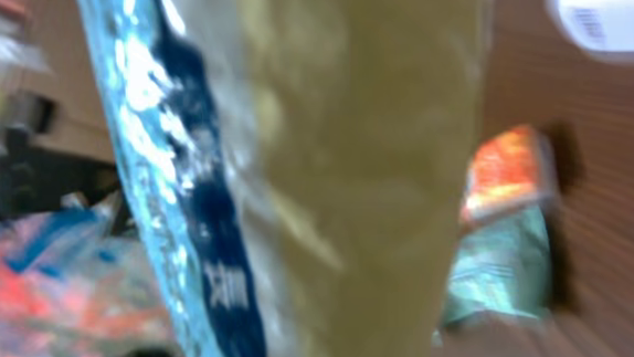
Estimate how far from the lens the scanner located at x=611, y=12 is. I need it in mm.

220 mm.

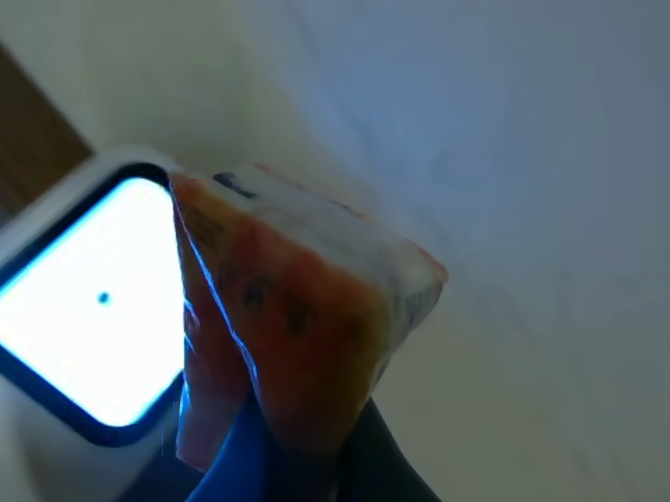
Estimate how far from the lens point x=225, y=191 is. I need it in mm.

82 mm.

